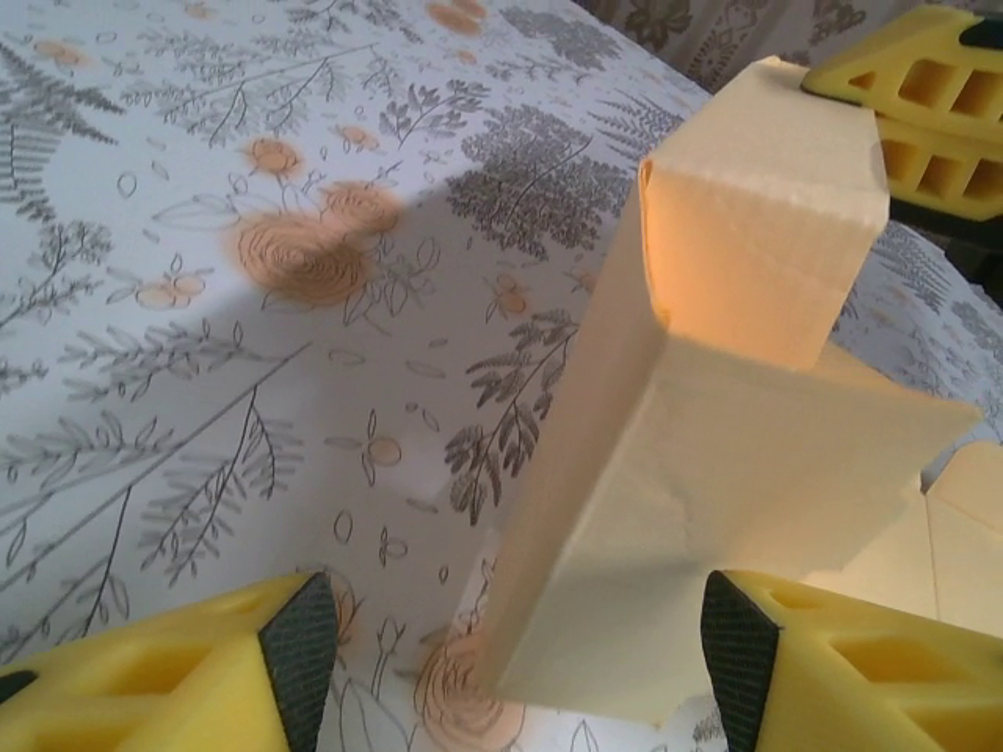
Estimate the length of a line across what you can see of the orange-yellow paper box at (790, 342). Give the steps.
Actual span: about 15.2 cm
Opposite edges: (651, 721), (874, 117)
Apparent span = sqrt((874 - 651)^2 + (721 - 117)^2) = 644 px
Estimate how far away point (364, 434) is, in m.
0.170
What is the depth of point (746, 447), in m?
0.075
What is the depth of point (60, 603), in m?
0.117
